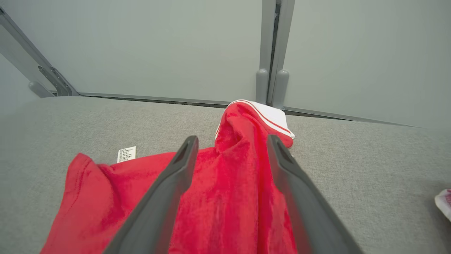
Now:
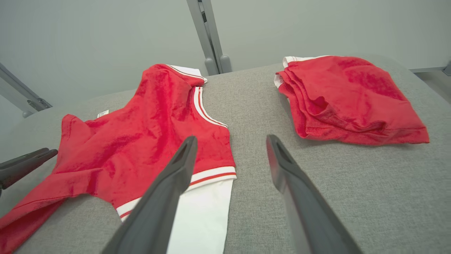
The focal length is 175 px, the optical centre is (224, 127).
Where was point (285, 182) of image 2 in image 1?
on the gripper
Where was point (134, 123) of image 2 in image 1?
hidden
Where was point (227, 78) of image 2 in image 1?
[322, 141]
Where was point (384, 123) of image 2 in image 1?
out of view
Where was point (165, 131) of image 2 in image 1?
out of view
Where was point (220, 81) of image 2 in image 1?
[313, 145]
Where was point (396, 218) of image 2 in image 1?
out of view
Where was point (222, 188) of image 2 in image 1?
out of view
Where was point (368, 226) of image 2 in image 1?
out of view
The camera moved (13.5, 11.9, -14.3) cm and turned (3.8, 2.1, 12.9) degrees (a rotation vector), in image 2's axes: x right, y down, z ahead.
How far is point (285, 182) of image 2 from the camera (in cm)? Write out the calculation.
In image 1: it moves with the camera, so can't triangulate
Estimated depth ≈ 7.7 cm
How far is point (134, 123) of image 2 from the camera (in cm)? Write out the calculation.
In image 1: hidden, so can't triangulate
Estimated depth ≈ 32.7 cm
